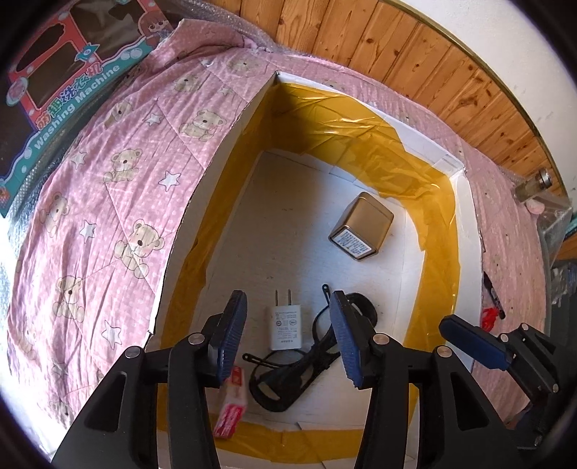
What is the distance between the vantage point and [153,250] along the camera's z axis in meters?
0.207

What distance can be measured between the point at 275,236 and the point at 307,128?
120 millimetres

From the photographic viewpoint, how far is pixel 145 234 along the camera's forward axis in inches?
8.26

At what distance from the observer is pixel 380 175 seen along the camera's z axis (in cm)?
24.6

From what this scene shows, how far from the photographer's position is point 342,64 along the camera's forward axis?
39.0cm

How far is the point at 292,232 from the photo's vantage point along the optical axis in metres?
0.242

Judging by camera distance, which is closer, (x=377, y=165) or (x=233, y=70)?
(x=377, y=165)

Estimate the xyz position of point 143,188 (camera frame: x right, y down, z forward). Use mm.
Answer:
(-172, -61, 225)

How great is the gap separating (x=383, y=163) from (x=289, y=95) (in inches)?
5.13

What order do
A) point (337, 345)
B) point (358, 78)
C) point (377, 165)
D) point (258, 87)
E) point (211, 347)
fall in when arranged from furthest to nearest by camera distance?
point (358, 78) → point (258, 87) → point (377, 165) → point (337, 345) → point (211, 347)

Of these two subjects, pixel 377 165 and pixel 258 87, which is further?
pixel 258 87

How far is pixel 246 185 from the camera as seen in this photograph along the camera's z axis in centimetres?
24.6

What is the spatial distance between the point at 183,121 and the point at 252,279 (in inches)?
9.65

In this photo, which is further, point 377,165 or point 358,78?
point 358,78

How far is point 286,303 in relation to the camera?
21.8 cm

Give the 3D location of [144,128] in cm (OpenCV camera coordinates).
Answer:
(-20.7, -16.3, 24.9)

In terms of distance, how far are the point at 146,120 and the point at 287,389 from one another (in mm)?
388

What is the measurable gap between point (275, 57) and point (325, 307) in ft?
1.589

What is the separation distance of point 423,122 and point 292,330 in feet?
1.666

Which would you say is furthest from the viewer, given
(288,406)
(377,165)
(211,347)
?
(377,165)

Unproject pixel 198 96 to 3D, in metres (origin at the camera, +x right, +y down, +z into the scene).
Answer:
(-0.142, -0.229, 0.285)

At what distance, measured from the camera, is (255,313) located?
209 millimetres

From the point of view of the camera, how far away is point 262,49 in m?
0.366
